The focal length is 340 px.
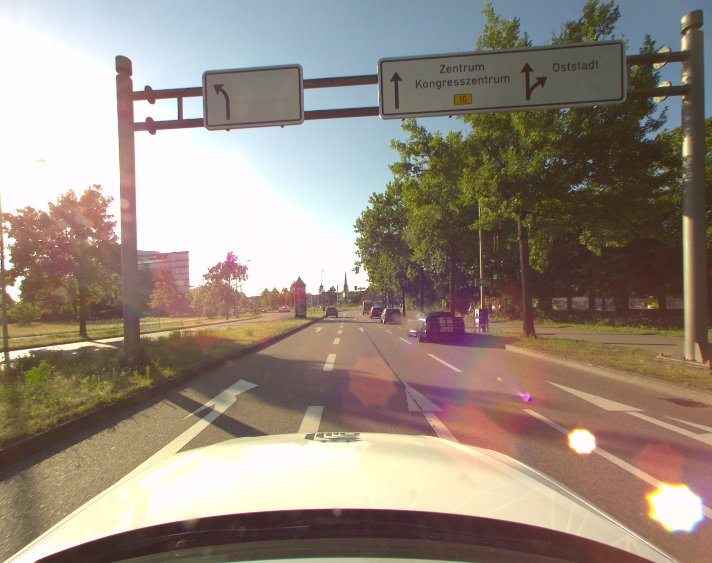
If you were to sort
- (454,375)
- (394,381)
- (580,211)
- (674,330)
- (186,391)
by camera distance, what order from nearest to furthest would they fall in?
(186,391) → (394,381) → (454,375) → (580,211) → (674,330)

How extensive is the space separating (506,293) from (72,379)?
27.6m

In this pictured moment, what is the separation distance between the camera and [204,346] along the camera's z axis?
35.8ft

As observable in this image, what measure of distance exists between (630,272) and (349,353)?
1443cm

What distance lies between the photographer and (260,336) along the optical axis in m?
14.8

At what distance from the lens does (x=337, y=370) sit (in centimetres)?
805

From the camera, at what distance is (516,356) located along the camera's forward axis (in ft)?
33.9

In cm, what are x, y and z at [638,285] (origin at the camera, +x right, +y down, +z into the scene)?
(1270, 25, 1651)

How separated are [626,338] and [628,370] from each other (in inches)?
268

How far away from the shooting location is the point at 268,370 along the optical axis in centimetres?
816

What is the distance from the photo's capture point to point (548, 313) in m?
24.5

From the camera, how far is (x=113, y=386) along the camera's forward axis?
5240 millimetres

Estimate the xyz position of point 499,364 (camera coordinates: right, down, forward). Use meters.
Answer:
(3.64, 2.14, 8.88)

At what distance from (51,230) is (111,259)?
3.57 m

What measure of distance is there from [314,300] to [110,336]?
52.4 meters

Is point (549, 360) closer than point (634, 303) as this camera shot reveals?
Yes

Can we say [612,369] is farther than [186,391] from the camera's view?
Yes

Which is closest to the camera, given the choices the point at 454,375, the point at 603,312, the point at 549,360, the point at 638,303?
the point at 454,375

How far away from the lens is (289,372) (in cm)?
796

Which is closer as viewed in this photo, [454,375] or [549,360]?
[454,375]

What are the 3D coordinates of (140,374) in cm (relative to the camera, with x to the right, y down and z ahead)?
(-438, 184, 634)

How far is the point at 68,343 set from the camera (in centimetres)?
1933

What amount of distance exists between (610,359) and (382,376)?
5.80 m
